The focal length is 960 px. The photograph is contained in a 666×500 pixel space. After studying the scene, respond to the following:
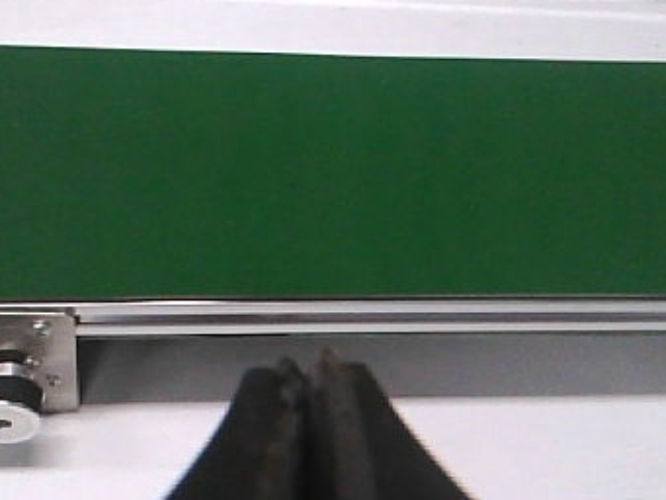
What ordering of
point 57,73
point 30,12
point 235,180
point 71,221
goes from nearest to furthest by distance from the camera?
point 71,221 → point 235,180 → point 57,73 → point 30,12

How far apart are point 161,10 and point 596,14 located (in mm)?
284

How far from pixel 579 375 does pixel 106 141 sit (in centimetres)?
23.5

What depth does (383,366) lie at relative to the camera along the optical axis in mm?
433

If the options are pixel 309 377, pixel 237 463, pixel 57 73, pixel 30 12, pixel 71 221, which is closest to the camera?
pixel 237 463

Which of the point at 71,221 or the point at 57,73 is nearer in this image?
the point at 71,221

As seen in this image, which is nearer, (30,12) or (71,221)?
(71,221)

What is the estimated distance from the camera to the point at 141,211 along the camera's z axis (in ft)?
1.250

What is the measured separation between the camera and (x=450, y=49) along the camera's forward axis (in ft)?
1.933

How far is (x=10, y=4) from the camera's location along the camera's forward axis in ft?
1.854

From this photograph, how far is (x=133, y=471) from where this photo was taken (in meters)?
0.385

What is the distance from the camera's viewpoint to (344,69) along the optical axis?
45.4cm

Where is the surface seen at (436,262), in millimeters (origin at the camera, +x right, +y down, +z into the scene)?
(41, 5, 382)

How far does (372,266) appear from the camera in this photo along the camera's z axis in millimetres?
376

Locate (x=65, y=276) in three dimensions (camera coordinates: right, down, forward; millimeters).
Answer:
(-100, 10, 355)

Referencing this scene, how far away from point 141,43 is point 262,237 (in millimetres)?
229

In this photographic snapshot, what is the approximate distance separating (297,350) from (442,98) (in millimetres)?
135

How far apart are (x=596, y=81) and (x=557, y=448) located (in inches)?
6.99

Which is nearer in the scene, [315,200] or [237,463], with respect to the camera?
[237,463]

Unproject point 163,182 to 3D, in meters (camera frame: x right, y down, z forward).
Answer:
(-0.070, -0.028, 0.393)

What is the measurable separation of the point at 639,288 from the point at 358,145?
13.1 cm

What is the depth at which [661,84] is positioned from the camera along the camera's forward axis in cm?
47.2

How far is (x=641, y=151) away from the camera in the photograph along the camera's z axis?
0.439 m
